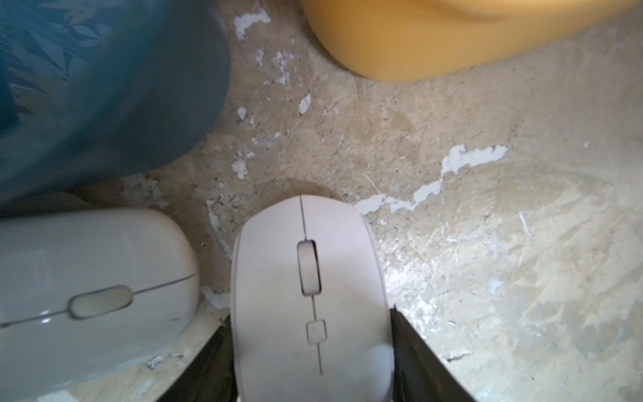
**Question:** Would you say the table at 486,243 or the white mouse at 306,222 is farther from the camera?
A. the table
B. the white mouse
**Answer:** A.

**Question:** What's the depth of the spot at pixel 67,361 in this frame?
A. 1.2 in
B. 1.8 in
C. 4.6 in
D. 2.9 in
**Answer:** D.

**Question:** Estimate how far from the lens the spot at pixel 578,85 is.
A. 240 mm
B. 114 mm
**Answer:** B.

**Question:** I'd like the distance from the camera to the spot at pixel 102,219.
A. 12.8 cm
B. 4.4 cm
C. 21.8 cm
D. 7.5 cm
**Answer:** D.

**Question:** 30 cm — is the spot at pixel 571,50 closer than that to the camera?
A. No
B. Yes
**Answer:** B.

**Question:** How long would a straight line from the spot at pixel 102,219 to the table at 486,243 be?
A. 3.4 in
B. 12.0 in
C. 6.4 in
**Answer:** C.

